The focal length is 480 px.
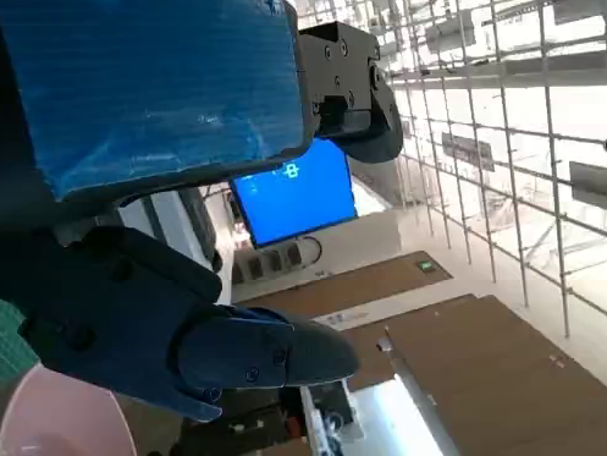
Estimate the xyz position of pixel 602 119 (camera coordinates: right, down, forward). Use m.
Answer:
(1.732, -0.629, 2.732)

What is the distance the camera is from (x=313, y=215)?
149.0cm

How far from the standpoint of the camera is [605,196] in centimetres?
289.0

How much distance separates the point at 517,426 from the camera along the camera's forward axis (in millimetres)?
2385

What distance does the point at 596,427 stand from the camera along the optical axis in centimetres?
226.1

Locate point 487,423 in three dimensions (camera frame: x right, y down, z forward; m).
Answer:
(0.971, 1.028, 2.454)

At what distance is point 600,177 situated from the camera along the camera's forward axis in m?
2.880

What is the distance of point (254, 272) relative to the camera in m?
5.243

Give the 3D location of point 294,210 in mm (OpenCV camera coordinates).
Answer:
(-25, -52, 1478)

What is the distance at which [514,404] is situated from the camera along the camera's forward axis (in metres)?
2.531

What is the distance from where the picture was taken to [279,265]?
17.174ft

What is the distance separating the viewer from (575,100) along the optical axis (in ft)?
9.507
